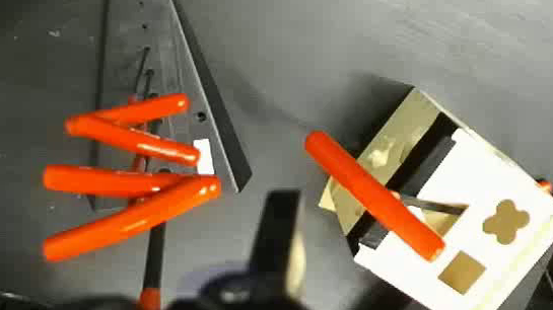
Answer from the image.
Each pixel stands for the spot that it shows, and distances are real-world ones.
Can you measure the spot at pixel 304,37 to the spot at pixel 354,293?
28.3 centimetres
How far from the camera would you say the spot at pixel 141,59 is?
68.8 centimetres
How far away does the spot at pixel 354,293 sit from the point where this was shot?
80.0 centimetres
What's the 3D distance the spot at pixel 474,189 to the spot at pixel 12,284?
45.6 centimetres
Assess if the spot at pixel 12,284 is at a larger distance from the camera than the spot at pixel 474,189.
yes
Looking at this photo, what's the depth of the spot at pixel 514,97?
74.3 centimetres
